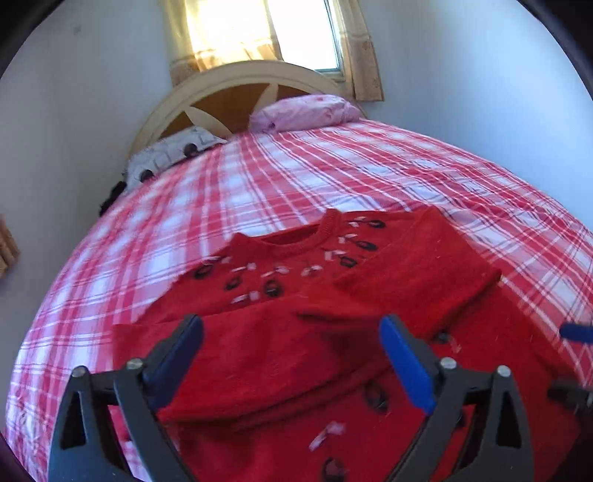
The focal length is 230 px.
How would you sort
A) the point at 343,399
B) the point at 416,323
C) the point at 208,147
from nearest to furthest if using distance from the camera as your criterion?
the point at 343,399, the point at 416,323, the point at 208,147

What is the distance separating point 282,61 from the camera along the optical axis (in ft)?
3.85

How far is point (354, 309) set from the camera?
19.8 centimetres

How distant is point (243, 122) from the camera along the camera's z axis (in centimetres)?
139.3

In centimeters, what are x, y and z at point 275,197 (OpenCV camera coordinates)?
(-3.1, -11.5, 46.1)

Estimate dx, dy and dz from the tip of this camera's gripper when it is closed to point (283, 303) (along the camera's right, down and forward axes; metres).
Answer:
(-0.007, 0.016, 0.095)

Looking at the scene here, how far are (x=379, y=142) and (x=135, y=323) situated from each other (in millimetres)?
867

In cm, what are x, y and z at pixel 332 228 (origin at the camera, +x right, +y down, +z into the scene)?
(6.3, -3.6, 33.0)

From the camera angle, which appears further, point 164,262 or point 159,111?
point 159,111

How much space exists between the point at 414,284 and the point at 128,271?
0.46 m

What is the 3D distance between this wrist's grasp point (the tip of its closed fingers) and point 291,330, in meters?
0.08

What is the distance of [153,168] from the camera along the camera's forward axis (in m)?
0.97

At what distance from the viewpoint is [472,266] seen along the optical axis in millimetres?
196

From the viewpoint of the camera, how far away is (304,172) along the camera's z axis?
55.0 centimetres

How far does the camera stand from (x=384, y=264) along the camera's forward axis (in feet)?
0.82

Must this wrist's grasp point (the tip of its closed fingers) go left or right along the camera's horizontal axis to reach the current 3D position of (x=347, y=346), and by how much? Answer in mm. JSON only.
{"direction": "right", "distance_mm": 49}

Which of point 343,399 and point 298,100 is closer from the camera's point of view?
point 343,399

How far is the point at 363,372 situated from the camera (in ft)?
0.54

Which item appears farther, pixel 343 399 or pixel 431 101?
pixel 431 101

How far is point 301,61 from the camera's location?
4.211 ft

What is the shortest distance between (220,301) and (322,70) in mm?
1881

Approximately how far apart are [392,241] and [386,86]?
1.92 m

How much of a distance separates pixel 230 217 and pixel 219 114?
1.32 metres

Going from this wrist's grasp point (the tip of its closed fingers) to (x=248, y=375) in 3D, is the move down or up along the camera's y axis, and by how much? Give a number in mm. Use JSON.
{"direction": "down", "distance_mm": 67}

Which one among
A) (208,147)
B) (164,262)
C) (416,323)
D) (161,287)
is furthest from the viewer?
(208,147)

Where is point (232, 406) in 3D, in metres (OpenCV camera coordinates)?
(-0.046, 0.121, 0.146)

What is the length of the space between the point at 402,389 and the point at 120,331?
0.986 feet
